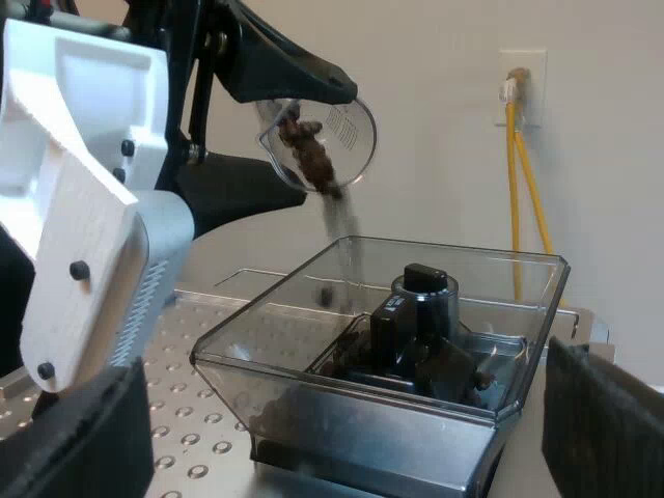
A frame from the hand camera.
How much is the distance from the wall outlet at pixel 522,88 to the black knob at pixel 423,282 in inches? Answer: Approx. 31.0 inches
Nearer to camera: the wall outlet at pixel 522,88, or the black knob at pixel 423,282? Answer: The black knob
Is the surface at 518,274 less than 24 inches out from the lens? True or false? Answer: True
which of the surface at 98,148 and the surface at 316,271 does the camera see from farther away Answer: The surface at 316,271
From the camera's point of view, which is nearer: the surface at 421,156 or the surface at 217,250? Answer: The surface at 421,156
Which of the two, the surface at 450,114 or the surface at 59,415, is further from the camera? Answer: The surface at 450,114
